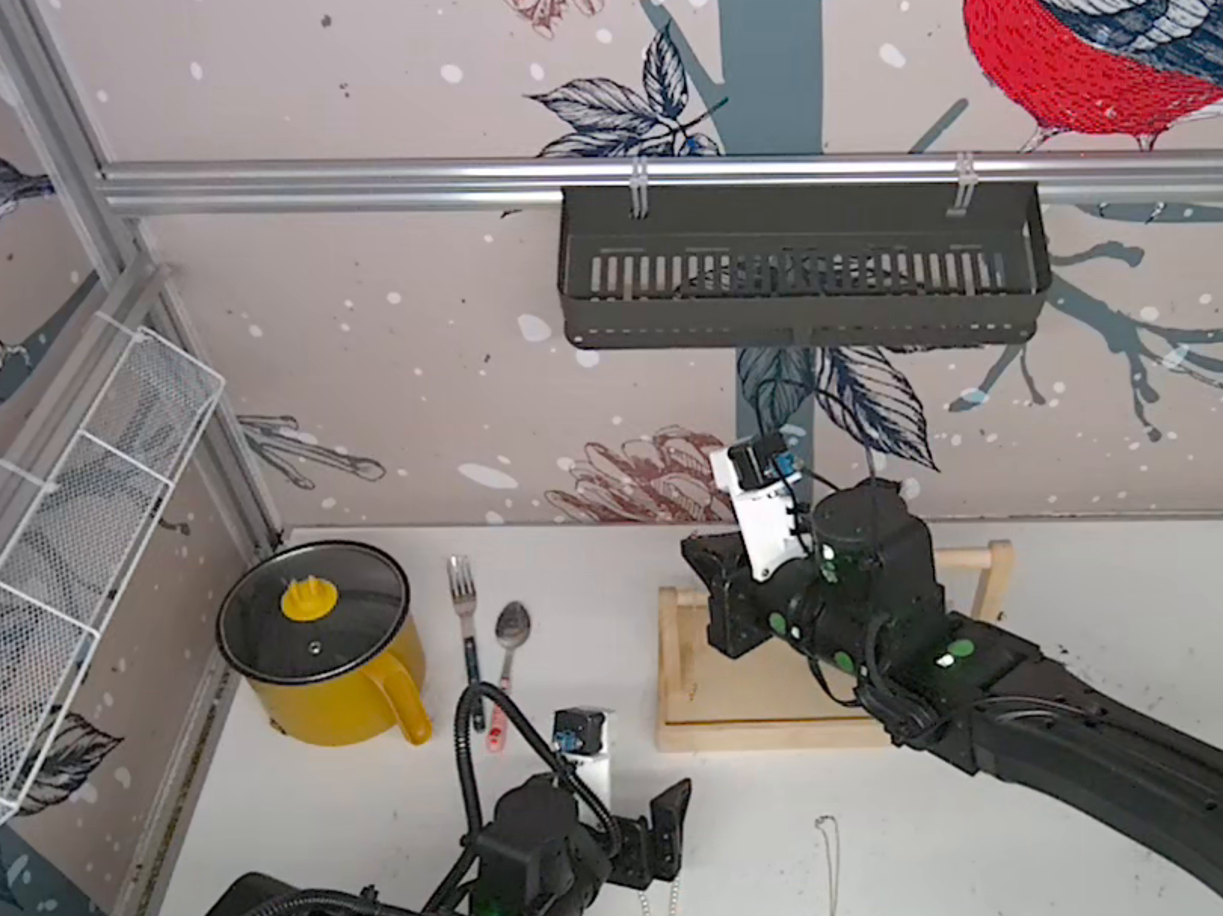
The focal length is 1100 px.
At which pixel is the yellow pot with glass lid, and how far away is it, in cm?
(331, 640), 97.6 cm
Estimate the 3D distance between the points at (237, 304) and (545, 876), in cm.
67.4
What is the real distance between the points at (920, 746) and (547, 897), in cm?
27.8
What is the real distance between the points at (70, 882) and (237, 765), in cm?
16.5
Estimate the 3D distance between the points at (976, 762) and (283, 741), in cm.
70.7
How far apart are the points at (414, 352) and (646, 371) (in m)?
0.233
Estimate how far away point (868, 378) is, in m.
1.145
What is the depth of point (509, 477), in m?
1.225
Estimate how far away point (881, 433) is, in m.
1.200
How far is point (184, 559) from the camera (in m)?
1.134
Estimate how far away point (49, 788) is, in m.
0.911
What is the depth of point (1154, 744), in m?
0.564
